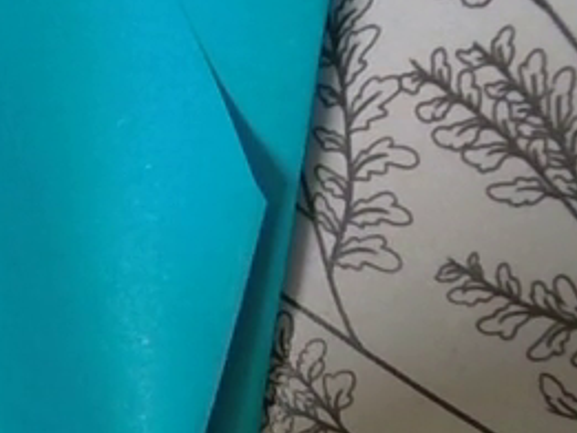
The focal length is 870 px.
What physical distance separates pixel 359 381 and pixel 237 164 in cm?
2.2

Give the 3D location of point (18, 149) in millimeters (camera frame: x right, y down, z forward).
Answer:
(-28, -7, 86)

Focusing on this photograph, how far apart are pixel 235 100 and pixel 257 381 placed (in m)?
0.027

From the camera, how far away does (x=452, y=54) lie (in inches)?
2.81

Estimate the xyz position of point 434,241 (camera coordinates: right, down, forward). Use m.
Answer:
(0.012, 0.002, 0.074)

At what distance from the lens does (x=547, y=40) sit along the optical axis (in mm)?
68

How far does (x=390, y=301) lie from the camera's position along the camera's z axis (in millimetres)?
77

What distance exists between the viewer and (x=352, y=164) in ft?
0.252

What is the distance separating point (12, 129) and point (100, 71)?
0.040 ft

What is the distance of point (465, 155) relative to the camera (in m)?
0.072

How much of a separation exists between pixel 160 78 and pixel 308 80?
0.014 m

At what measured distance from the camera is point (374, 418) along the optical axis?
7.9 cm

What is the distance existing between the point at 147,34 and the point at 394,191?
0.027 m

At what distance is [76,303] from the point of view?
0.285 feet

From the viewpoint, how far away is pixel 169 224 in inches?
3.21

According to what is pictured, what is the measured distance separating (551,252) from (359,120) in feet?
0.062

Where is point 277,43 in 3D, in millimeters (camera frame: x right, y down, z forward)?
(-1, -15, 76)

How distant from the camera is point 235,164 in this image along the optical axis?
78 mm
